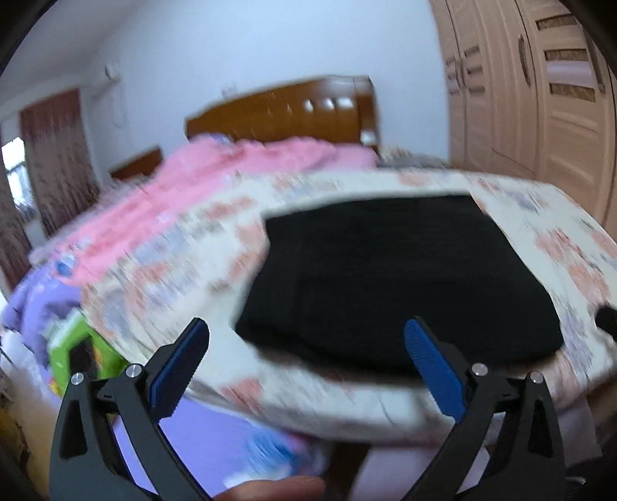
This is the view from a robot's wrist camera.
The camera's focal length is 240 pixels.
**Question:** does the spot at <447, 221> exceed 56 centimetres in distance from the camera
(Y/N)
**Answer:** N

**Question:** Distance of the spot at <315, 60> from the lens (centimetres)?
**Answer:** 142.5

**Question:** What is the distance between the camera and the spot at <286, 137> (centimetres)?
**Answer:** 171.5

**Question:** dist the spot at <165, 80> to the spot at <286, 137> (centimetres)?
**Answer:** 175.1

